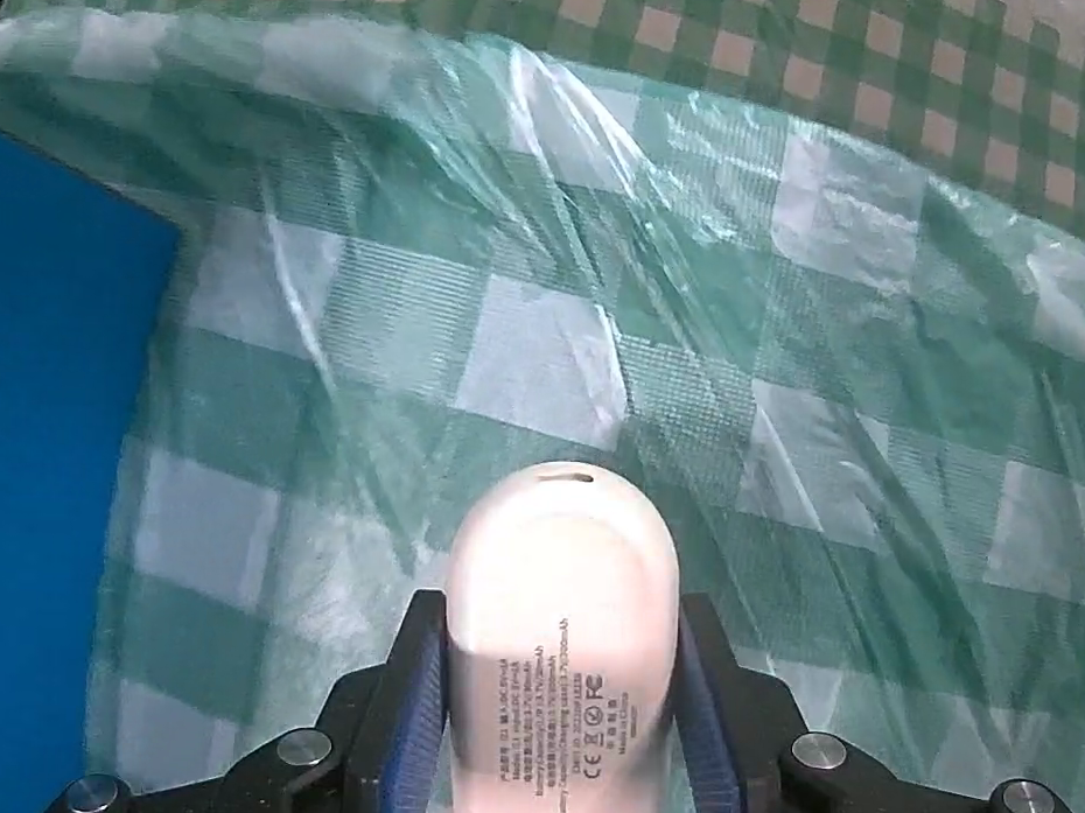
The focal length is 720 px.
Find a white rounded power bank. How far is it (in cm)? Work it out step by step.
Pixel: (561, 672)
Opposite edges: (447, 681), (672, 681)
Apparent size = 672 - 447 = 225 px
Real size ~ 3.3 cm
Depth = focal length * real size / apparent size = 720 * 3.3 / 225 = 10.6 cm
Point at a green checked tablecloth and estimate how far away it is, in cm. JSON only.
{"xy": [940, 497], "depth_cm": 14.7}
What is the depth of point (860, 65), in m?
0.478
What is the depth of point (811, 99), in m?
0.483
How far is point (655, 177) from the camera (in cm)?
14.7
